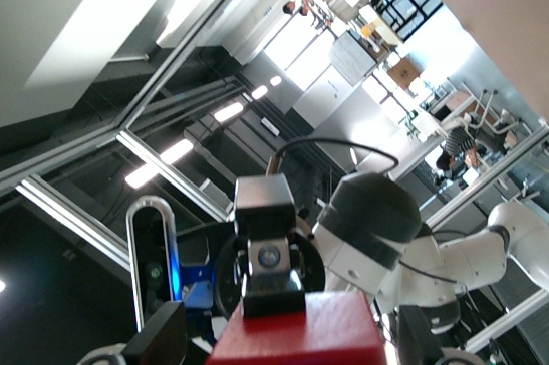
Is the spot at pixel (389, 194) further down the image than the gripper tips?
no
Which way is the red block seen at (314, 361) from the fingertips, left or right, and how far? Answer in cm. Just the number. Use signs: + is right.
0.9
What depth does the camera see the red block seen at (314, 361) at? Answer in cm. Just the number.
11.9
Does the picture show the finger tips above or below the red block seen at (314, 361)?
above
